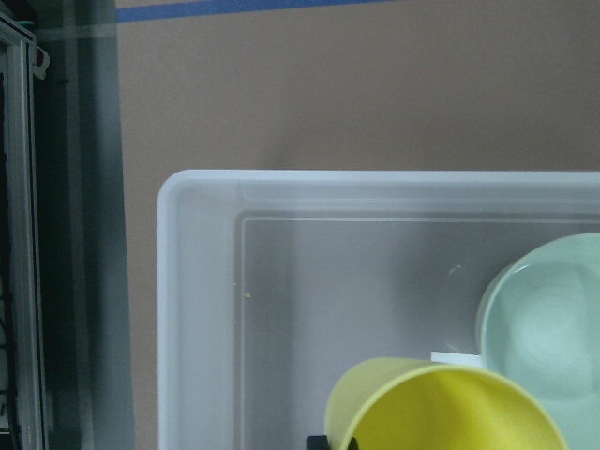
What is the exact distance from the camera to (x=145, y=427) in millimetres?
296

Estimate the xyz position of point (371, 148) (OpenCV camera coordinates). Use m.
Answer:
(0.047, -0.052, 0.286)

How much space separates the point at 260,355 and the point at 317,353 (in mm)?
38

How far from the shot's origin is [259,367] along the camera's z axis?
0.289m

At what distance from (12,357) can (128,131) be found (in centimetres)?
96.3

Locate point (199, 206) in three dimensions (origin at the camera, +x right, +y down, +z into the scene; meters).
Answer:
(-0.053, -0.011, 0.230)

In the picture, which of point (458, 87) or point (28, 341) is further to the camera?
point (28, 341)

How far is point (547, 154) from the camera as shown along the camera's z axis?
0.278 meters

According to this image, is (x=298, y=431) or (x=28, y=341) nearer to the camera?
(x=298, y=431)

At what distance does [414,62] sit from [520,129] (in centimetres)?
8.1

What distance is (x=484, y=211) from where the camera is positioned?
0.916ft

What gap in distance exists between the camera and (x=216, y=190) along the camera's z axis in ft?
0.739

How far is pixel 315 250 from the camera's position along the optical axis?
28.7cm

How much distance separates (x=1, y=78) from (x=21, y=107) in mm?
72

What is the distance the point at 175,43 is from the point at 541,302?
0.294 m

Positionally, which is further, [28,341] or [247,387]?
[28,341]

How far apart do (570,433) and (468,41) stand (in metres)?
0.258

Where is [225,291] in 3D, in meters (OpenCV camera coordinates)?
(-0.050, 0.042, 0.291)

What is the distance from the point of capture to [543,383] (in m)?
0.275

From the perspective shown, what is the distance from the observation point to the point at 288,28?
0.955 feet

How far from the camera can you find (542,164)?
0.278 metres
